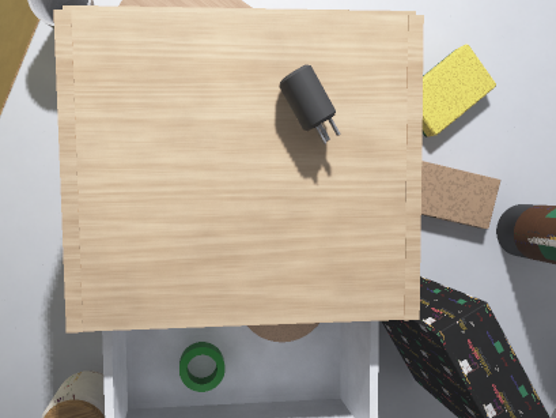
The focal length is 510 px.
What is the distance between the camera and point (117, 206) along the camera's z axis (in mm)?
400

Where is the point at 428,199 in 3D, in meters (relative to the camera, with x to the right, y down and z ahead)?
(0.205, -0.013, 0.718)

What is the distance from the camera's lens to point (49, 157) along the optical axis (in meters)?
0.66

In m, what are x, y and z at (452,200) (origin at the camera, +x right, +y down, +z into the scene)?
(0.237, -0.011, 0.724)

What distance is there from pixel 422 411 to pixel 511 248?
0.27 meters

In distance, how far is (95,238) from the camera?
39.9cm

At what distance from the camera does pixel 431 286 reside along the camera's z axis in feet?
2.07

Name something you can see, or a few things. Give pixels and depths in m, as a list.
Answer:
- plug (309, 101): 0.388 m
- box (471, 368): 0.529 m

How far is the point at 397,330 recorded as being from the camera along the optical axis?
67.5cm

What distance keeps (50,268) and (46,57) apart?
0.911 feet

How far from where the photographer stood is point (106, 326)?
1.322ft

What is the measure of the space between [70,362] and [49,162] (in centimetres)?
27.2

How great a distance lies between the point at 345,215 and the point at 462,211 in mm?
354

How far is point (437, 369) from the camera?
60.0cm

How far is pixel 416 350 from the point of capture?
64.1 cm
